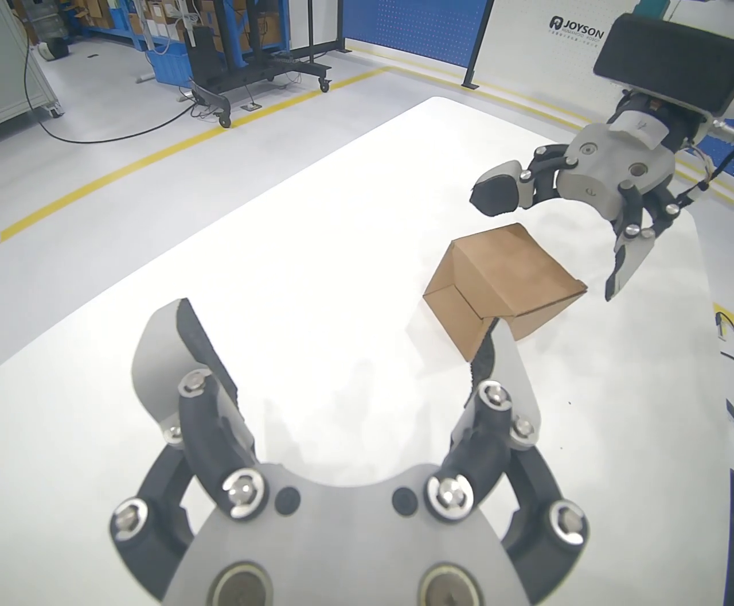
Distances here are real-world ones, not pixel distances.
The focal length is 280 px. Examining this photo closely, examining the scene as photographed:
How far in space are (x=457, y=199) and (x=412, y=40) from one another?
3.29m

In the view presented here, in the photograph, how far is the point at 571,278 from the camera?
8.32 inches

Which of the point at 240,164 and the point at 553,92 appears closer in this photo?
the point at 240,164

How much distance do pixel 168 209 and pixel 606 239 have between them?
5.157 ft

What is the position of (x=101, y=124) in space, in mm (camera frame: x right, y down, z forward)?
(-1776, -1309, 1797)

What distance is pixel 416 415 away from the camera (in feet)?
0.72

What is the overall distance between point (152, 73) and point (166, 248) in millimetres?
2571

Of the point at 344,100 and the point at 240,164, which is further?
the point at 344,100

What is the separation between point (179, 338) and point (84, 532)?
0.18 metres

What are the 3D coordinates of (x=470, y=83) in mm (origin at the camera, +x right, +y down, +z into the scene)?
(1130, -2116, 2473)

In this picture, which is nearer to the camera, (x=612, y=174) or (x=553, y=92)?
(x=612, y=174)

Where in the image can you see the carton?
[504,276]

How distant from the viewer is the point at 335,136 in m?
1.76

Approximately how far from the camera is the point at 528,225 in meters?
0.38

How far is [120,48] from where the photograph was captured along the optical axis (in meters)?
2.98

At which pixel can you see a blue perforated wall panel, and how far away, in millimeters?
(413, 23), 2428 millimeters

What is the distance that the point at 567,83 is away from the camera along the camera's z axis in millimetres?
2095

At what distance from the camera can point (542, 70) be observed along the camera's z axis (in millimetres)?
2136

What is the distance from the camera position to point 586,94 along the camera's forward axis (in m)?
2.07
